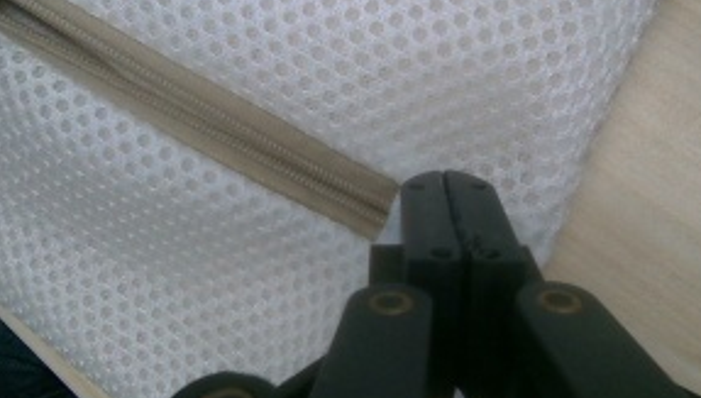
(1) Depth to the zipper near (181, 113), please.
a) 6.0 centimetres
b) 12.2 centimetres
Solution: b)
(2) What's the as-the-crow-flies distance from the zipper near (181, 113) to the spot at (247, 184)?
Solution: 2.3 centimetres.
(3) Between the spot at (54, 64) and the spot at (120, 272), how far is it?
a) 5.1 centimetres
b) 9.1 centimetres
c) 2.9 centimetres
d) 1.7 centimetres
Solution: a)
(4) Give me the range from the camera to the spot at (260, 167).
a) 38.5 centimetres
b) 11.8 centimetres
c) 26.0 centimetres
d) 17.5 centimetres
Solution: b)
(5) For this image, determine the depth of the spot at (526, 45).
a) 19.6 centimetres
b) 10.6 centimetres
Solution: b)
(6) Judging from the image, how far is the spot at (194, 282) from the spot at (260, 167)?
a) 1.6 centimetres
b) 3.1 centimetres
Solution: b)
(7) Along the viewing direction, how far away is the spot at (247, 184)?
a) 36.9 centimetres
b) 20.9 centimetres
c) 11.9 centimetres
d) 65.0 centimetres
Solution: c)
